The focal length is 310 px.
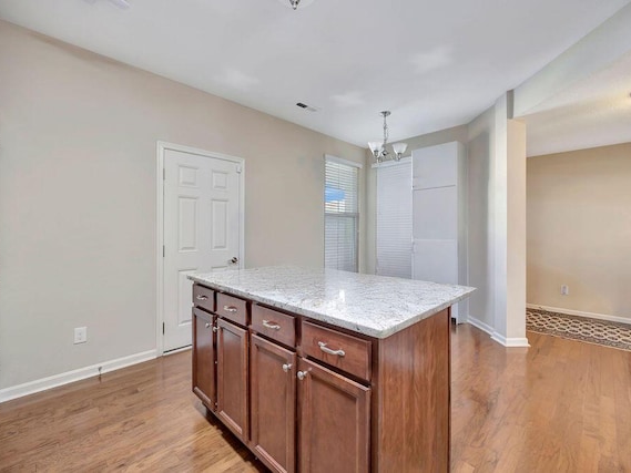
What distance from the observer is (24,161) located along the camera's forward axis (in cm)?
237

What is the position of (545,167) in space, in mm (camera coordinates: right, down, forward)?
(3520, -1052, 4577)

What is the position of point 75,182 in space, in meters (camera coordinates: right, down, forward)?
(-1.92, -0.44, 2.59)

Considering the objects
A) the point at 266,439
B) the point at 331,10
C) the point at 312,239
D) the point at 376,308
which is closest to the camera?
the point at 376,308

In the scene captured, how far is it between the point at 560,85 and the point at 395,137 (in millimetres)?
2499

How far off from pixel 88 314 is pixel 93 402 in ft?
2.41

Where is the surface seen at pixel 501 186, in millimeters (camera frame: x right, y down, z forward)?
(2033, -543, 3277)

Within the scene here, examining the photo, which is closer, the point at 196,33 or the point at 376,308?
the point at 376,308

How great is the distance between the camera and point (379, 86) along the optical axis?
313 centimetres

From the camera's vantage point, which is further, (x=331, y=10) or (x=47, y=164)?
(x=47, y=164)

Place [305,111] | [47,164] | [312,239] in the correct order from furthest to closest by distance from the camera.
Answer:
1. [312,239]
2. [305,111]
3. [47,164]

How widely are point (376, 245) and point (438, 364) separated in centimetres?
401

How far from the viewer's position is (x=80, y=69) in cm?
260

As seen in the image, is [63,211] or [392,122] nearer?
[63,211]

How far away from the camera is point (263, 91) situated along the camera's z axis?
3.30 metres

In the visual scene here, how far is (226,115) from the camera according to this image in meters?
3.53

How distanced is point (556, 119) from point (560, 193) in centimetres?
184

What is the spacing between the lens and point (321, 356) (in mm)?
1225

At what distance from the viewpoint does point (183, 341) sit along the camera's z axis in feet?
10.6

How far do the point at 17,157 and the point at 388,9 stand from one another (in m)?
2.81

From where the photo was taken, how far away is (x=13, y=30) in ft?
7.59

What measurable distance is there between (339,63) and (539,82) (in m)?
1.84

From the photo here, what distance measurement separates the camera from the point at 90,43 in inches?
99.9
